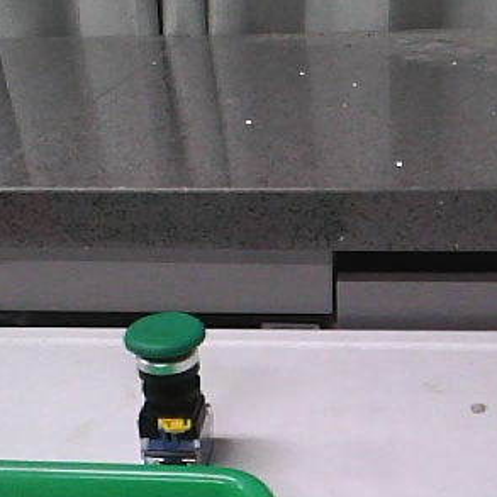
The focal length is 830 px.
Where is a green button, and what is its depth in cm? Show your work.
Pixel: (163, 338)
Endpoints: (124, 336), (204, 336)
Apparent size = 204 - 124 = 80 px
Physical size ≈ 3.7 cm
Distance = focal length × physical size / apparent size = 830 × 3.7 / 80 = 38.4 cm
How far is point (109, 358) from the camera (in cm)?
53.3
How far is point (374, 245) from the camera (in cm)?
51.0
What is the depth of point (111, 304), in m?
0.569
